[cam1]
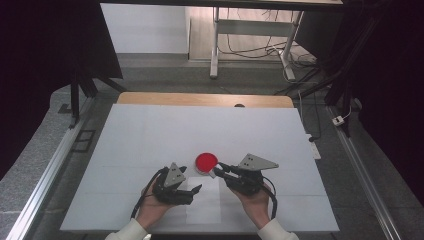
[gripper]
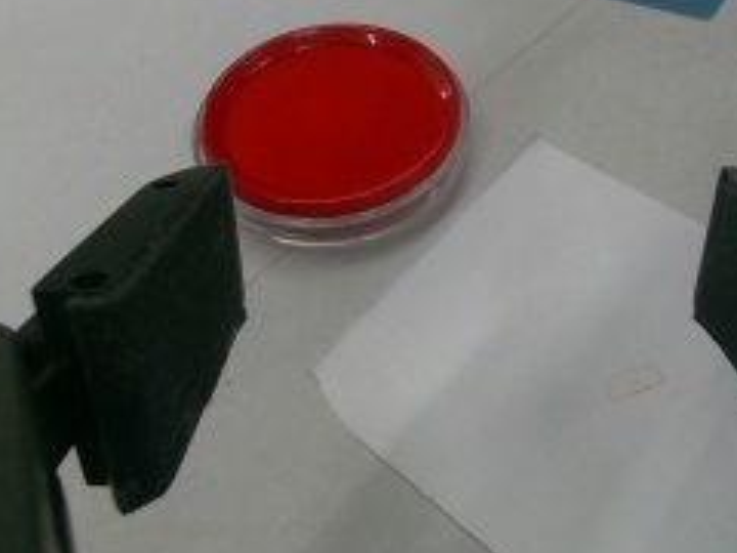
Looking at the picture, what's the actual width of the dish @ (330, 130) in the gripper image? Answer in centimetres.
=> Around 7.5 centimetres across.
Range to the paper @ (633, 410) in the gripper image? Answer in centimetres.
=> It's about 15.5 centimetres away.
